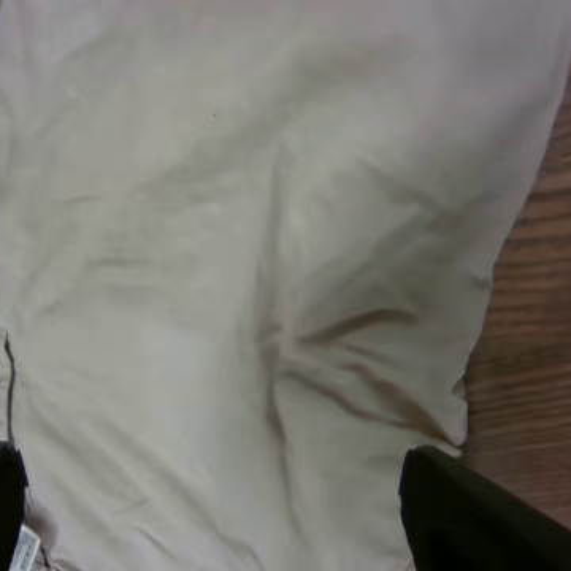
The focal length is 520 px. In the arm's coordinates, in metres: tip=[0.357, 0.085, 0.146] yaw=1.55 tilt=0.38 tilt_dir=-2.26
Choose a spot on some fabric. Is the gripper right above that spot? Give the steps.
Fabric: at (137, 213)
Going straight down, the gripper lands at: (312, 297)
Offset right in the image ≈ -0.090 m
Offset up in the image ≈ 0.036 m
Image right, in the arm's axes = (cos(yaw), sin(yaw)) = (cos(1.55), sin(1.55)) = (0.021, 1.000)
Image up, in the arm's axes = (-sin(yaw), cos(yaw)) = (-1.000, 0.021)
Move = offset right × image right + offset up × image up = -0.090 × (0.021, 1.000) + 0.036 × (-1.000, 0.021) = (-0.038, -0.089) m
New position = tip + move = (0.357, 0.085) + (-0.038, -0.089) = (0.319, -0.004) m
Distance to move = √((-0.038)² + (-0.089)²) = 0.097 m
Lined up (within 0.02 m)? 0.097 ≥ 0.02, so no
